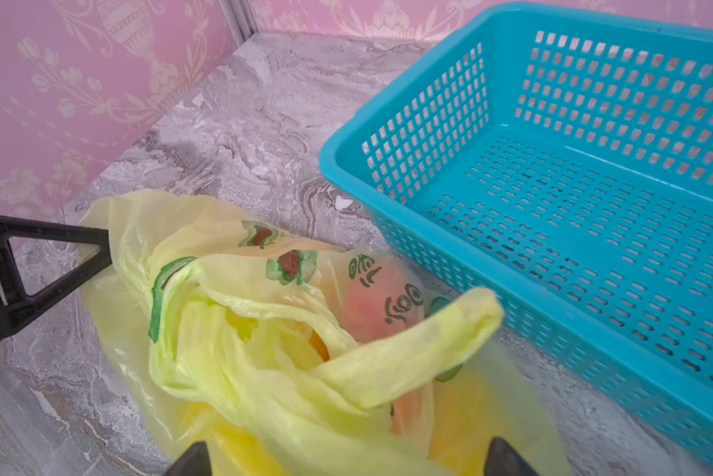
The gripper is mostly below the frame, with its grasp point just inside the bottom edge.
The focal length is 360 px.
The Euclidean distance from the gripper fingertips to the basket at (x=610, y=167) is 14.7 in.
